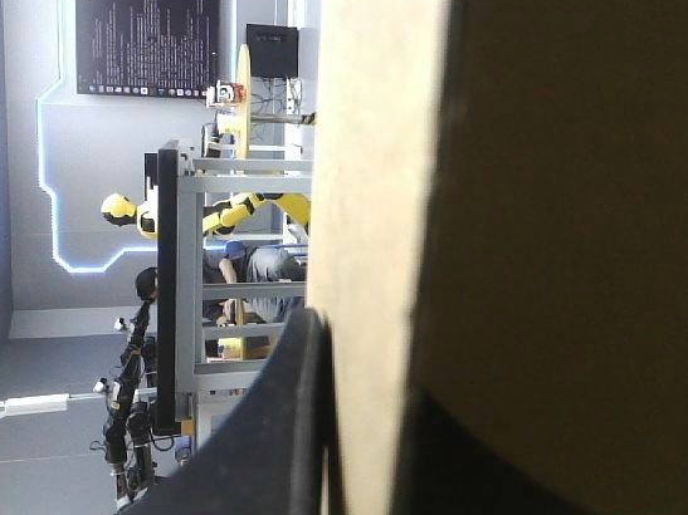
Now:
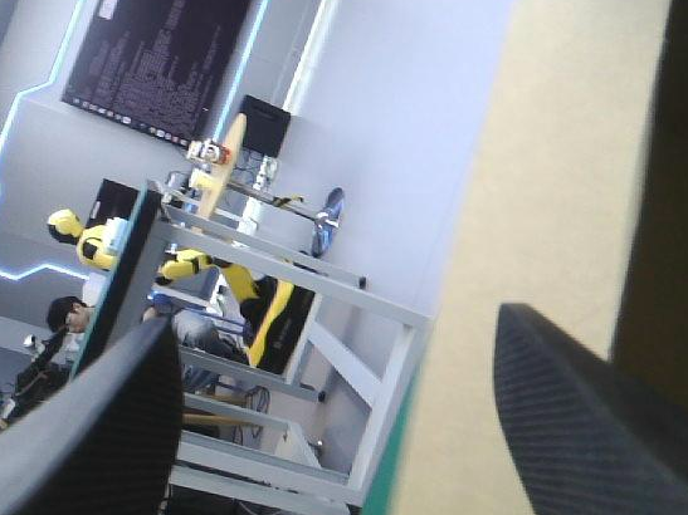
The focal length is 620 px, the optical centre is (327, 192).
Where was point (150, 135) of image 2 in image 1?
[171, 97]
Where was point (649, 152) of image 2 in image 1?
out of view
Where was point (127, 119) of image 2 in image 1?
[145, 90]
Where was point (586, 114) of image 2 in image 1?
out of view
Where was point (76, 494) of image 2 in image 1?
on the gripper
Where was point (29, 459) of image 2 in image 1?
on the gripper
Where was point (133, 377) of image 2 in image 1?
on the gripper
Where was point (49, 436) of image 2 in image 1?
on the gripper
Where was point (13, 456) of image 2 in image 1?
on the gripper
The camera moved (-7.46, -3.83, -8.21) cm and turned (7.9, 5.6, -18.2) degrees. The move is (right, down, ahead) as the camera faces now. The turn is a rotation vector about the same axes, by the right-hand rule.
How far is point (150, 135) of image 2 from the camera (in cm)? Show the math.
Match in image 1: (171, 97)
Lens distortion: small
Corrected for the turn = (171, 97) rotated by (-7.9, -5.6, 18.2) degrees = (134, 127)
Disparity in x = 134 - 150 = -16 px
Pixels from centre = 134 - 327 = -193 px
Depth = (focal length * move right - pixels from centre * move ahead) / disparity = (620 * (-7.46) - (-193) * (-8.21)) / (-16) = (-4625.2 - 1584.53) / (-16) = -6209.73 / (-16) = 388.1 cm
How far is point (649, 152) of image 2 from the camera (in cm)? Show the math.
Match in image 1: out of view, so can't triangulate
Depth ~ 21.9 cm
